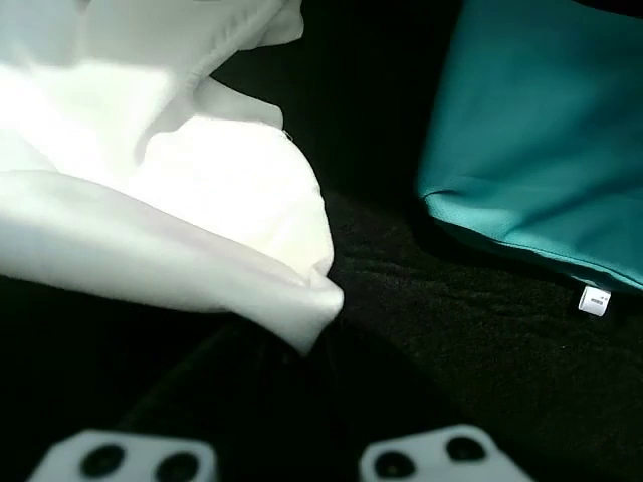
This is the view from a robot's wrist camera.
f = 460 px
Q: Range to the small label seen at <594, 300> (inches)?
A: 10.3
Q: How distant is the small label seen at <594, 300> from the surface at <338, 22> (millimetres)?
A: 210
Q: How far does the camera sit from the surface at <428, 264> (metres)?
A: 0.258
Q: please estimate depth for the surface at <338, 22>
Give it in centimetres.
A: 23.5
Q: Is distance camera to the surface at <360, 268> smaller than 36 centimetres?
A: Yes
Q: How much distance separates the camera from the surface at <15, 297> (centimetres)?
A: 21.6
